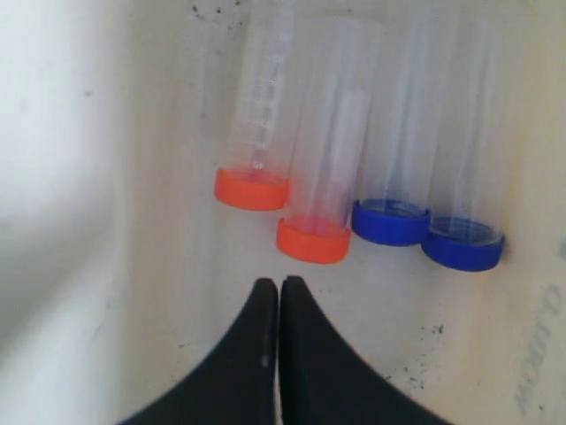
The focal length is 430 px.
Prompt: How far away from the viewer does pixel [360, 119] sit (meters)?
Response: Somewhere near 0.206 meters.

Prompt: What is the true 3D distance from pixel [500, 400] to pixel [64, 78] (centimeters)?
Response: That's roughly 20.7 centimeters.

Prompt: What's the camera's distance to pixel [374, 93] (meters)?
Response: The depth is 0.202 meters.

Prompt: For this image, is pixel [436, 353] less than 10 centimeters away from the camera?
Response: no

